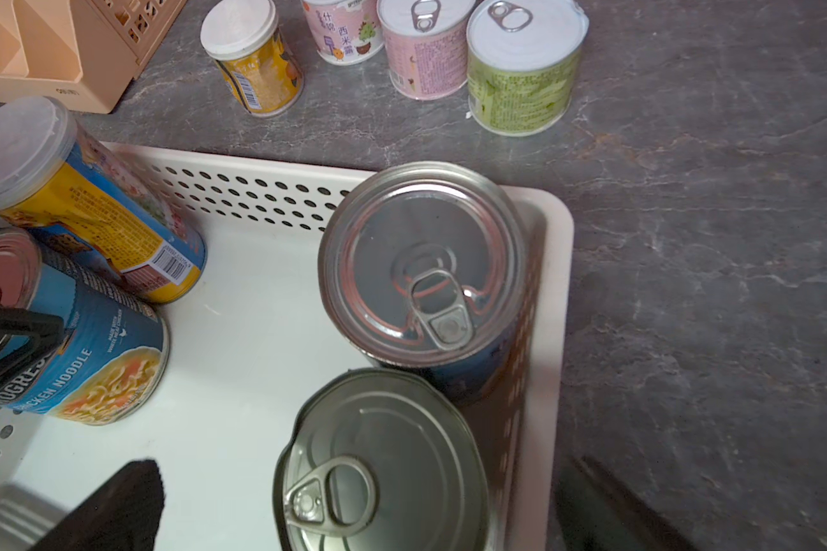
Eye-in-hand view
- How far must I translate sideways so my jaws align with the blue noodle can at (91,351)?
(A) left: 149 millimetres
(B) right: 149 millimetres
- (A)
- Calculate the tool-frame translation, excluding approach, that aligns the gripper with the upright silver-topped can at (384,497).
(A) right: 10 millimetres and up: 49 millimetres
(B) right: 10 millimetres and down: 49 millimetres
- (B)
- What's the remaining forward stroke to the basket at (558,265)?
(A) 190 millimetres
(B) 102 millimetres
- (B)
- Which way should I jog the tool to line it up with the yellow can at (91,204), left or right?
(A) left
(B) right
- (A)
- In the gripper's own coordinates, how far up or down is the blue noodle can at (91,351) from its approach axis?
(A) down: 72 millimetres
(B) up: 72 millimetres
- (A)
